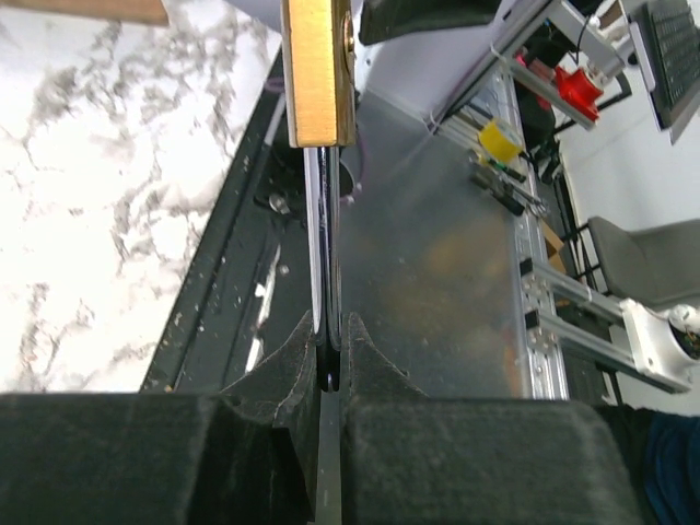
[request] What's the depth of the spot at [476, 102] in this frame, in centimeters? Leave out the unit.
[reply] 101.1
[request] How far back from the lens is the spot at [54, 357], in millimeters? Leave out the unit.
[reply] 373
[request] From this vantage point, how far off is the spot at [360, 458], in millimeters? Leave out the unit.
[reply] 32
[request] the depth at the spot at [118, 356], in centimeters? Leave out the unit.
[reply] 39.9
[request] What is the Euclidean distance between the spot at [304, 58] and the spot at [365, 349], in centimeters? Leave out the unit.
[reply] 6.7
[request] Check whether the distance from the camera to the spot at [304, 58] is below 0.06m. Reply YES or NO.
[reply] NO
